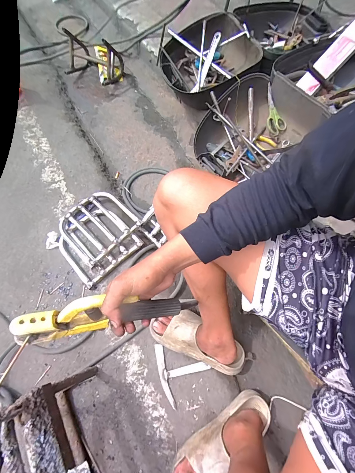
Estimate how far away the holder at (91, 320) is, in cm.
35.6
